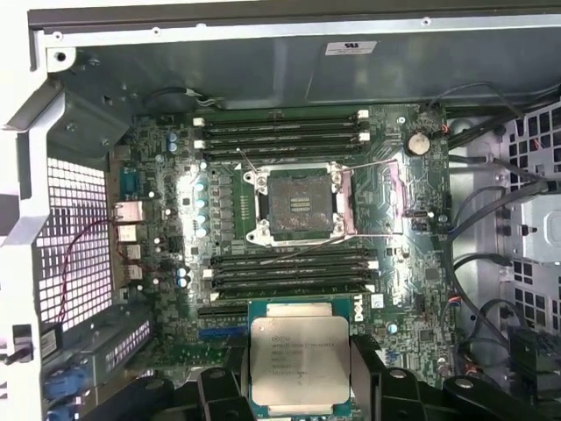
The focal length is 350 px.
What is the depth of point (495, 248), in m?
0.345
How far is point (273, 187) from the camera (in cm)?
32.4
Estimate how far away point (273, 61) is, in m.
0.229
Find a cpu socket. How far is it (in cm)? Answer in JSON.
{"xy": [302, 199], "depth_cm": 32.4}
